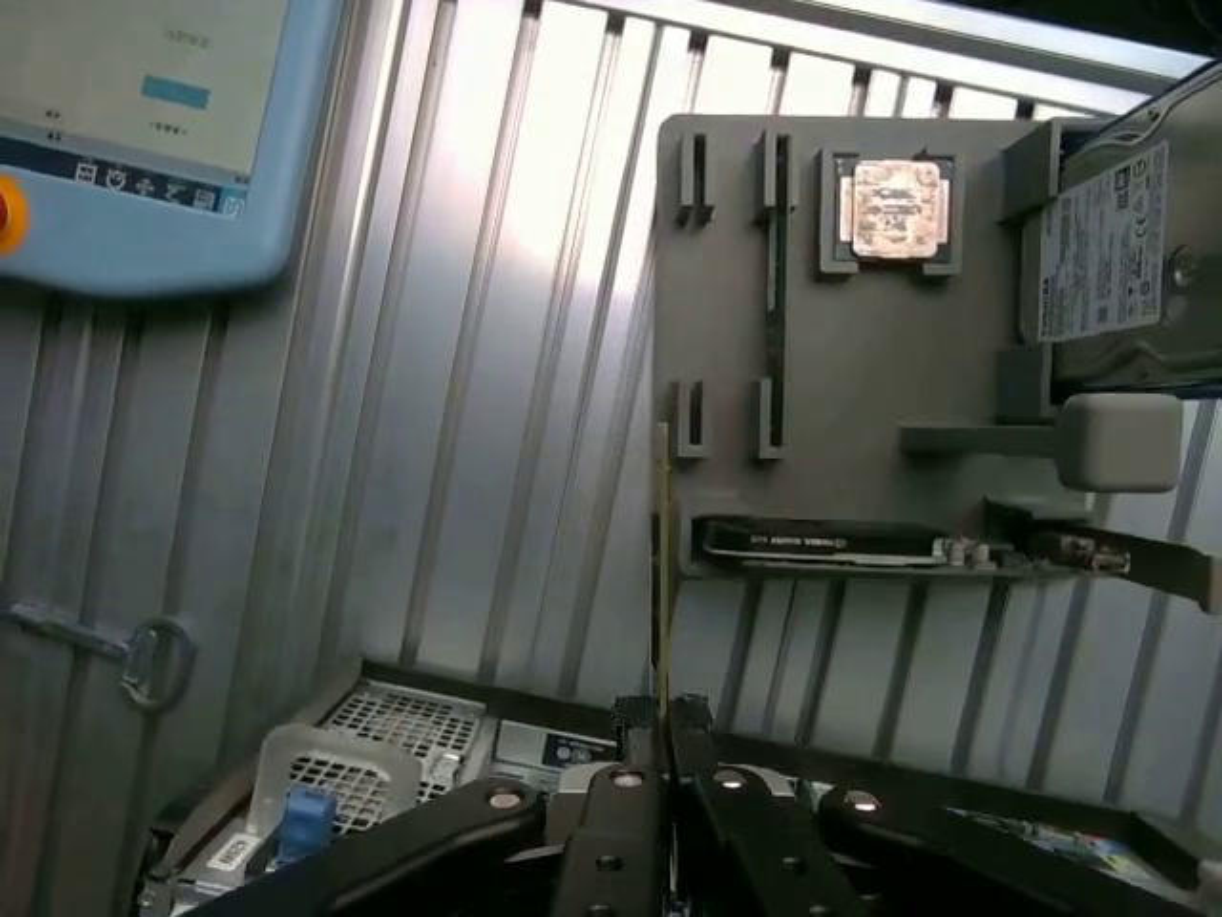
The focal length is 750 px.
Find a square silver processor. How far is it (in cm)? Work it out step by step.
Location: (892, 199)
Edges: (841, 210), (948, 210)
Size in pixels = 948 - 841 = 107 px
True size ~ 4.8 cm
Depth = focal length * true size / size in pixels = 750 * 4.8 / 107 = 33.6 cm
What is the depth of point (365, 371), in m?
0.357
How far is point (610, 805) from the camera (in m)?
0.098
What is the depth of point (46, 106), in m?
0.318
